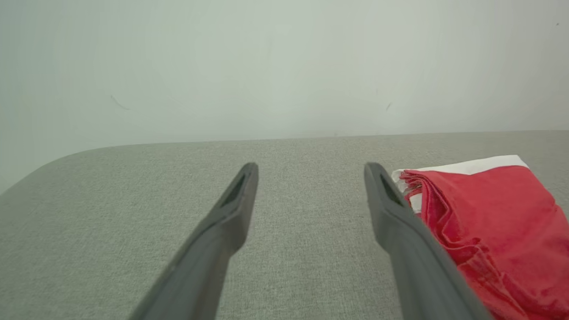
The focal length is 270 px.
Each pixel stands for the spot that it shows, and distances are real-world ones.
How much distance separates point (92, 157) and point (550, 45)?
0.928m

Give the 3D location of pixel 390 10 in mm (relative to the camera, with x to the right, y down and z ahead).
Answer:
(203, -289, 482)

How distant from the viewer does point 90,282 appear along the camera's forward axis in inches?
8.53

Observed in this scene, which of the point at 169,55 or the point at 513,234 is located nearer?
the point at 513,234

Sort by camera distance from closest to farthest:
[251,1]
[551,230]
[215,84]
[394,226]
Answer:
1. [394,226]
2. [551,230]
3. [251,1]
4. [215,84]

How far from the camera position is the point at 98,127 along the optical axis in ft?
1.853

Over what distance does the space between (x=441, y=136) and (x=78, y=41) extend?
66.2cm

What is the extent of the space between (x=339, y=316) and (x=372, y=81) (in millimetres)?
479

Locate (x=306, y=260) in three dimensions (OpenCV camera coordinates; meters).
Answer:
(0.018, 0.082, 0.222)

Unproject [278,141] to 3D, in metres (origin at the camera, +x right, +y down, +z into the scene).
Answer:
(-0.008, -0.029, 0.420)

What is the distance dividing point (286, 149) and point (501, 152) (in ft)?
1.059

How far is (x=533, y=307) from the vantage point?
15.2cm

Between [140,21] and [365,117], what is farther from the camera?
[365,117]

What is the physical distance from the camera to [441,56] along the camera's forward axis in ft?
1.737

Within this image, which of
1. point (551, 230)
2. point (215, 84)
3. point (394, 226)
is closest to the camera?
point (394, 226)

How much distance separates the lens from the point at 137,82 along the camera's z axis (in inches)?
20.73

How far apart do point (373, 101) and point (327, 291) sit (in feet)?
1.523

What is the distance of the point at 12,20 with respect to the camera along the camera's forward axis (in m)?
0.462

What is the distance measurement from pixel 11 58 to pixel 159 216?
0.498 meters

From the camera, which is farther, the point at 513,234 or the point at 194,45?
the point at 194,45

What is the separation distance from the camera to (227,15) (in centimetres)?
47.6

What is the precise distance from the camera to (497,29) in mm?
508

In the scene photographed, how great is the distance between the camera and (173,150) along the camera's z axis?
1.325 feet
